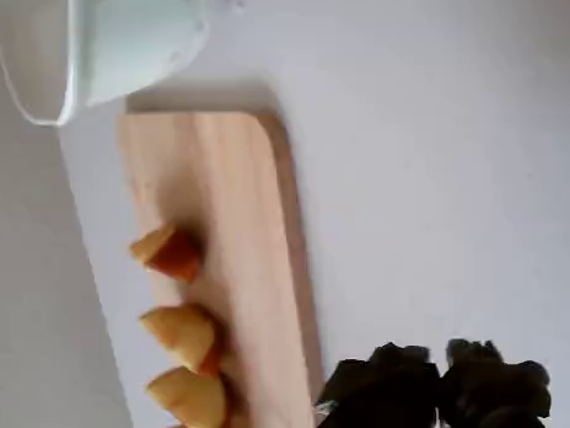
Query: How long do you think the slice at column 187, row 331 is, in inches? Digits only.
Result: 1.7
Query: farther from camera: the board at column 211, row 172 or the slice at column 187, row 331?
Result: slice
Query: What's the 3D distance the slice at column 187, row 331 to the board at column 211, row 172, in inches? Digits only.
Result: 3.7
